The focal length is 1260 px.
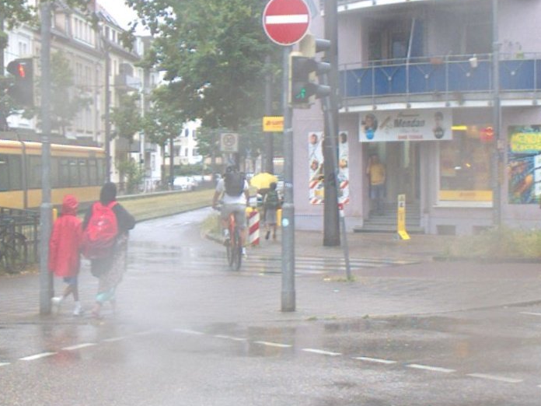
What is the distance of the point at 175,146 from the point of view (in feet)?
49.5

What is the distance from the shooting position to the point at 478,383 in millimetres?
9569

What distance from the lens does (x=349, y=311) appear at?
49.2 ft

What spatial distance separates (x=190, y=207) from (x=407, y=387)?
20.3ft

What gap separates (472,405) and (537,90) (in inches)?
993

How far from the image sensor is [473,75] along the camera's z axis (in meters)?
33.2

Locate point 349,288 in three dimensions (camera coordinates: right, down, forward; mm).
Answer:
(1106, 1139, 17754)

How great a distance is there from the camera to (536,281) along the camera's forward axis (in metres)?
7.77

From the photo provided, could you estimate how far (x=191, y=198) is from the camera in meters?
15.1

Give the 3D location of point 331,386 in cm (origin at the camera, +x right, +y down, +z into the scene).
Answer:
(46, 132, 952)

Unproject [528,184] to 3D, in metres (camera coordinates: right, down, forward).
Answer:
(6.75, -0.46, 33.17)

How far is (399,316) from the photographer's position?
15.0 m

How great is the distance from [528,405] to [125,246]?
25.6 feet

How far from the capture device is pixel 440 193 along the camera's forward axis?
3487 centimetres

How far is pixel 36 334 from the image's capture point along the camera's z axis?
1317 centimetres

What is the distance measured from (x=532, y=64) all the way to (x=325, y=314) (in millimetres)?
19632
